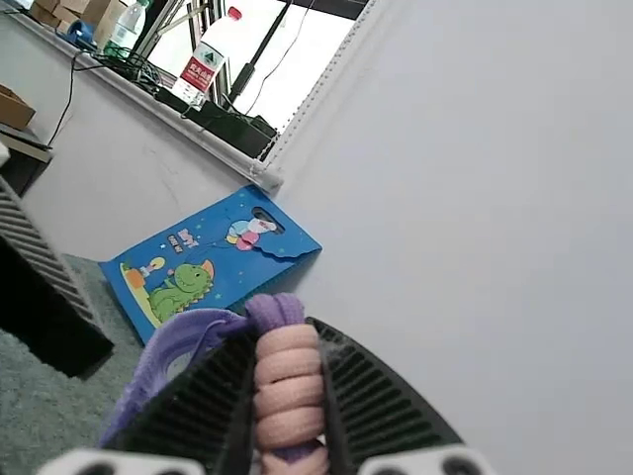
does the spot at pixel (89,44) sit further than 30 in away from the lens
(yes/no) Yes
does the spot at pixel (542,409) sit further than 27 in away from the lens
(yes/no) No
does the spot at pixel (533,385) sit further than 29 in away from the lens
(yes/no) No
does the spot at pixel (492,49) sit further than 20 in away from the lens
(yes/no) Yes
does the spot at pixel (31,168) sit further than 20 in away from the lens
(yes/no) Yes
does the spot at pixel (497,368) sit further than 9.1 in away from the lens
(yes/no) Yes
